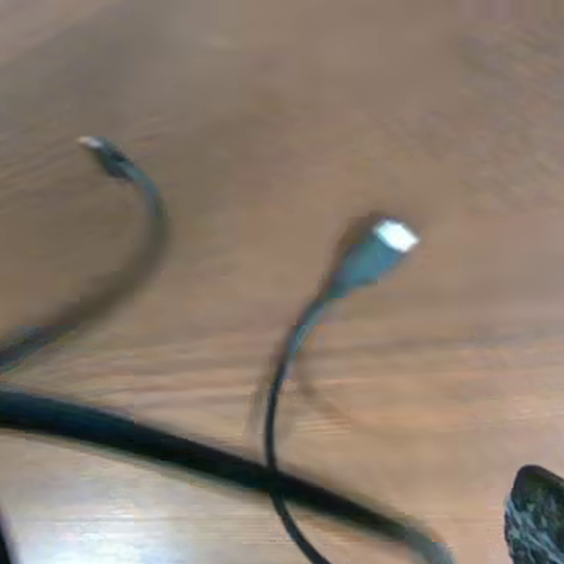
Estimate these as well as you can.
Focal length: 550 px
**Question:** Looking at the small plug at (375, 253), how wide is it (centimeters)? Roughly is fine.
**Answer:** 2 cm.

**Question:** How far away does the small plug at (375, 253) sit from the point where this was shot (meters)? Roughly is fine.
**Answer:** 0.30 m.

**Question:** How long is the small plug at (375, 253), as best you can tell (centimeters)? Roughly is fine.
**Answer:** 5 cm.

